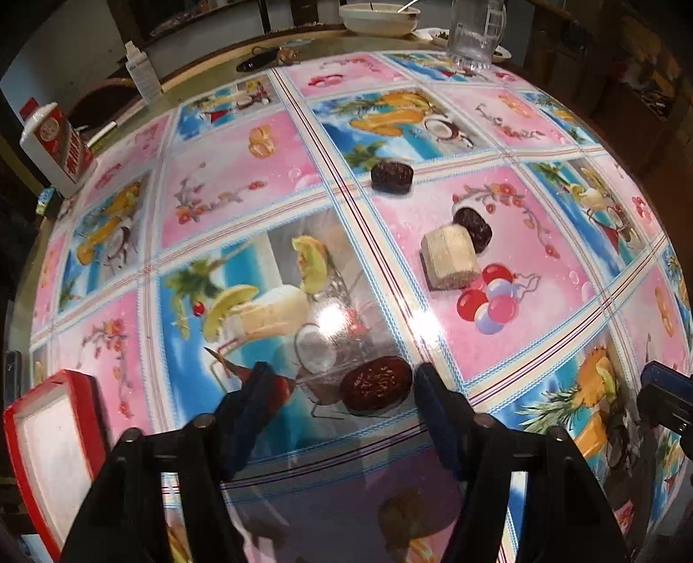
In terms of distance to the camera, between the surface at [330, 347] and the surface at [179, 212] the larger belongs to the surface at [179, 212].
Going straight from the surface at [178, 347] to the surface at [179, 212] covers 10.5 cm.
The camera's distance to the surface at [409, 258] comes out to 14.8 cm.
